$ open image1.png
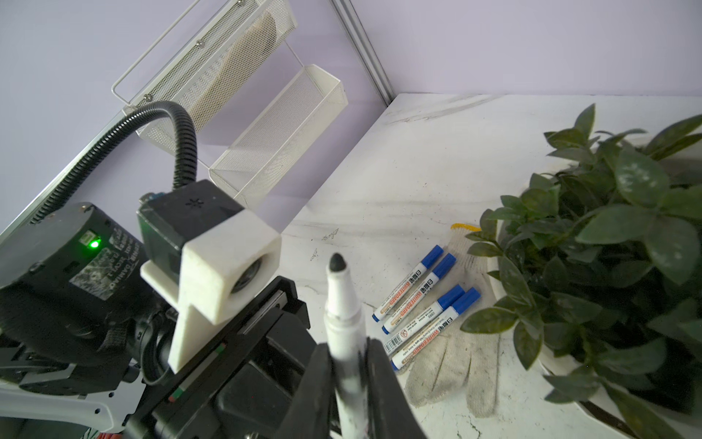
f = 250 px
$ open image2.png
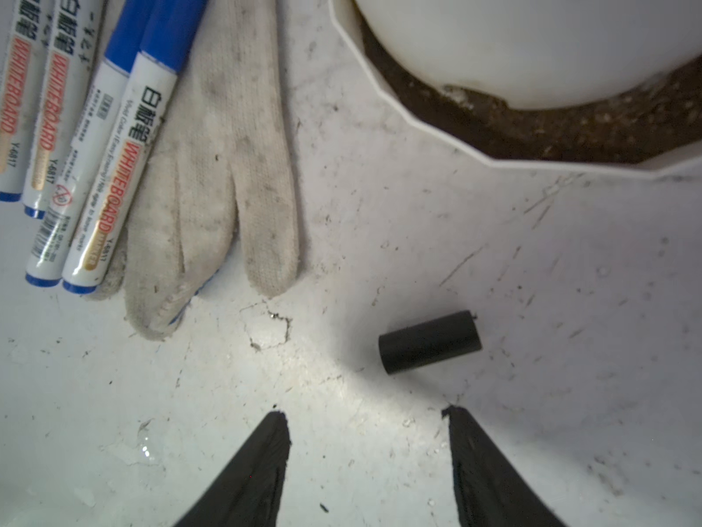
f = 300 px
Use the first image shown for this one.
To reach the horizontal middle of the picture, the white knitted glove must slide left.
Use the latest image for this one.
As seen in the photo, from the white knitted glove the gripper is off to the right.
